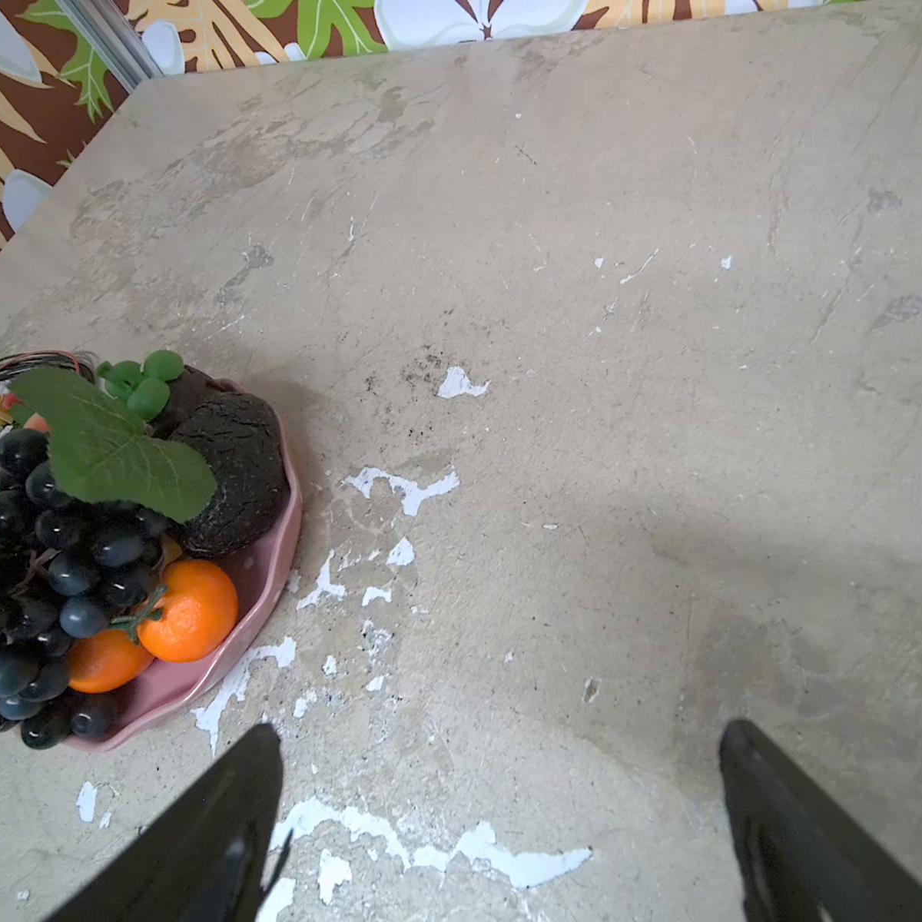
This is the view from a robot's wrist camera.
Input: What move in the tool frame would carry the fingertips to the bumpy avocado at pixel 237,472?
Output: 4.9 in left, 1.1 in down, 6.1 in forward
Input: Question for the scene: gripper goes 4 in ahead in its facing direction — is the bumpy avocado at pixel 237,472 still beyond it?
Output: Yes
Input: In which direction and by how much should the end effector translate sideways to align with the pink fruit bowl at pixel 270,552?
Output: 4.8 in left
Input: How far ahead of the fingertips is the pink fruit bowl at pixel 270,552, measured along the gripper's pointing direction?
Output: About 6.4 in
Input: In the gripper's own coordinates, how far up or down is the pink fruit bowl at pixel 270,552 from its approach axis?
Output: 3.0 in down
